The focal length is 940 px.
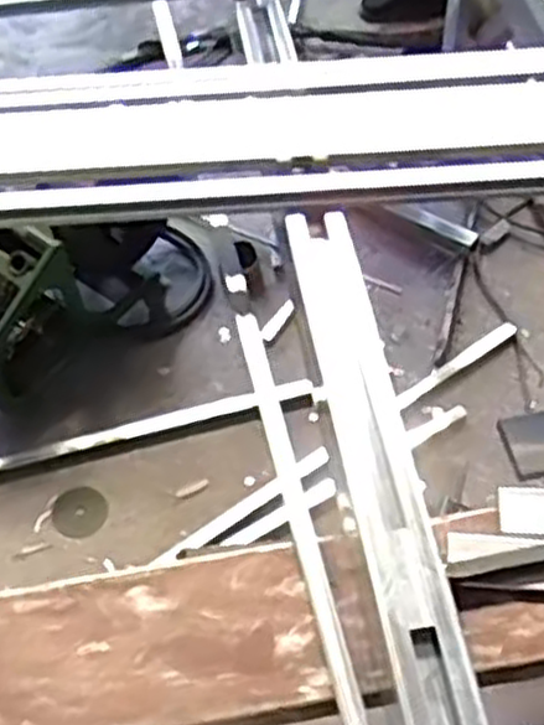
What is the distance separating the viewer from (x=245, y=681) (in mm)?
787

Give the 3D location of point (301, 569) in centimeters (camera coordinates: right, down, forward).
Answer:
(2.7, 18.5, 84.0)

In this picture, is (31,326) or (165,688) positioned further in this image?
(31,326)

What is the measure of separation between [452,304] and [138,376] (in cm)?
61.5

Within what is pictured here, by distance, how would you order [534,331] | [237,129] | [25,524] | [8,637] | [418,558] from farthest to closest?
[534,331], [25,524], [237,129], [8,637], [418,558]

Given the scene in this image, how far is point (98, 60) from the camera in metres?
2.410

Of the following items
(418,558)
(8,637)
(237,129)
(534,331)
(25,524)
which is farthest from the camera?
(534,331)

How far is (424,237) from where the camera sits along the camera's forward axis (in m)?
1.895

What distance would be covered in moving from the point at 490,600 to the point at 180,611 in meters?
0.270

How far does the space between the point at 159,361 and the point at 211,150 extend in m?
0.624

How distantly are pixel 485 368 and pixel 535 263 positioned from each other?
28.3cm

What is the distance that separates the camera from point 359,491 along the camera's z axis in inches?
30.70

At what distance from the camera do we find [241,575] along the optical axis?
0.838 m

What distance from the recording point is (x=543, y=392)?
67.82 inches

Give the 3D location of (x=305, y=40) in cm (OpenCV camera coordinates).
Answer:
(8.8, -84.4, 248.6)

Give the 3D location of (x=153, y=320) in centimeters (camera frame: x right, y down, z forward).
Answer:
(-22.5, -8.0, 179.8)

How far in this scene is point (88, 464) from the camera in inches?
65.64

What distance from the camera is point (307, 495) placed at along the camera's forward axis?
34.80 inches

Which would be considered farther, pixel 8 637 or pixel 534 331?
pixel 534 331

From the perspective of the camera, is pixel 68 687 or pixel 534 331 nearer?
pixel 68 687

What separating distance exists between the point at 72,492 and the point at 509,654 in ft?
3.254

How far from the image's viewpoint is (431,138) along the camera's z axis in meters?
1.163

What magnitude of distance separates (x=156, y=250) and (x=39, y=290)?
0.751 feet
